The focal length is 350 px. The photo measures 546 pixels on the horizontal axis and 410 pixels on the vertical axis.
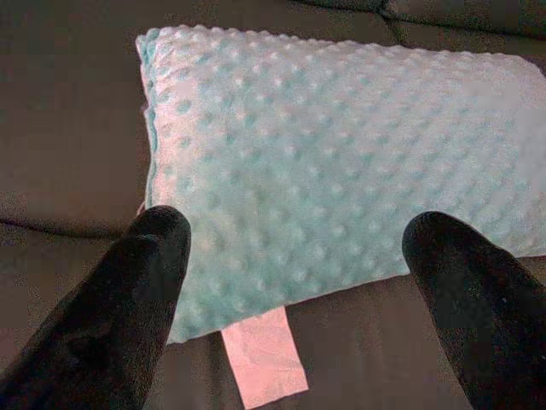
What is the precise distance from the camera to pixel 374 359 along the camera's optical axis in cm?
27.6

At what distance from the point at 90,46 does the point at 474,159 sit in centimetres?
35.6

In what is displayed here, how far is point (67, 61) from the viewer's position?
314 millimetres

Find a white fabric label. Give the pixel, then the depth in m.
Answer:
(265,360), 0.239 m

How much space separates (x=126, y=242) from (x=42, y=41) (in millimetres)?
341

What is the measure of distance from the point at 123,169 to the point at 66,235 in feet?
0.222

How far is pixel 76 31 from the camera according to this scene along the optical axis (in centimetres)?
33.0

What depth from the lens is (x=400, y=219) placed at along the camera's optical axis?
0.244m

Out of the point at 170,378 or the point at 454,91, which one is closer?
the point at 170,378

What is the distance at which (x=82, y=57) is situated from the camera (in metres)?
0.318

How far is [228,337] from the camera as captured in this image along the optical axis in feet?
0.755

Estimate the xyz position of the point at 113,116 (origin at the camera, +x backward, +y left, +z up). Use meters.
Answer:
(-0.301, 0.142, 0.079)

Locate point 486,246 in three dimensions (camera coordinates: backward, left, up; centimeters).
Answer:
(-7.8, -4.8, -0.9)

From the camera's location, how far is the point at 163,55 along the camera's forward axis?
0.255m

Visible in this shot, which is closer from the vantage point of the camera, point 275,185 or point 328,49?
point 275,185

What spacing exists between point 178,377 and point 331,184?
165 millimetres

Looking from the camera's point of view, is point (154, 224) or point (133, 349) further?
point (154, 224)

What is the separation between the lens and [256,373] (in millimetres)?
238
